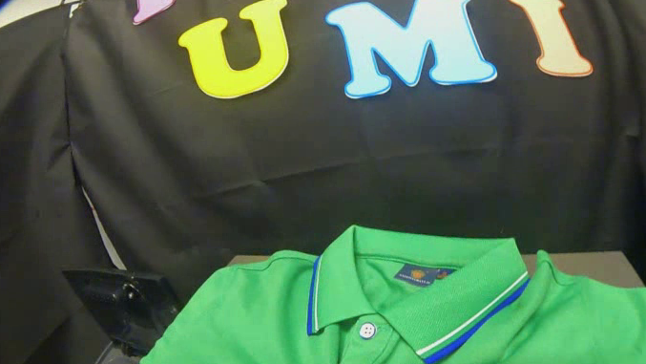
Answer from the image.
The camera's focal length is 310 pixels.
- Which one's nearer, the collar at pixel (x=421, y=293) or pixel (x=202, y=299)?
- That would be the collar at pixel (x=421, y=293).
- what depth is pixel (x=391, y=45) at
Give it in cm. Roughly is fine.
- Looks like 68 cm.
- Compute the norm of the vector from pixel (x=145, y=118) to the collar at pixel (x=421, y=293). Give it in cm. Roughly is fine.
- Roughly 96 cm in a straight line.
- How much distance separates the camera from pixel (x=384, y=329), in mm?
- Estimated at 161 mm.
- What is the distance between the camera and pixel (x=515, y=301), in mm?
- Roughly 155 mm from the viewpoint.
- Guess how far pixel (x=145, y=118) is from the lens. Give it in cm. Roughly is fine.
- The depth is 84 cm.
